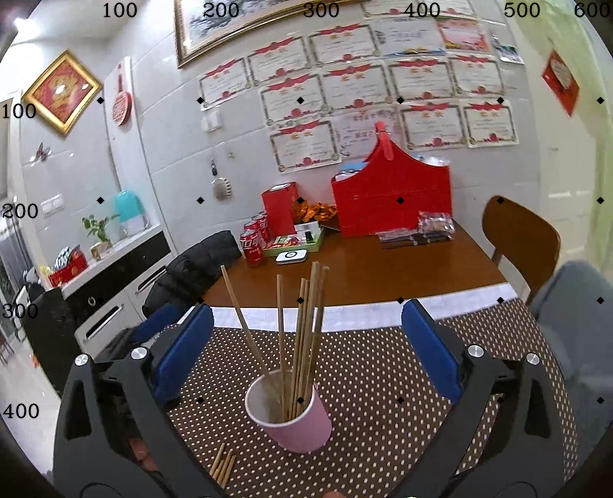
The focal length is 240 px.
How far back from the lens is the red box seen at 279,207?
36.0 in
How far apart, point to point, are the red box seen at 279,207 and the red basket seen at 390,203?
16.5 in
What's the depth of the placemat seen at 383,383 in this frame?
11.5 in
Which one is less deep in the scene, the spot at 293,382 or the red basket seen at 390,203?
The spot at 293,382
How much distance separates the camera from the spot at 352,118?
33.1 in
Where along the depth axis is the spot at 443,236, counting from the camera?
25.6 in
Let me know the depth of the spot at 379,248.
27.5 in
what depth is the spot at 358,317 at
17.5 in
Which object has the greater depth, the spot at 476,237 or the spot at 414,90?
The spot at 476,237
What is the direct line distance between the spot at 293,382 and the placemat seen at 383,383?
6.0 in
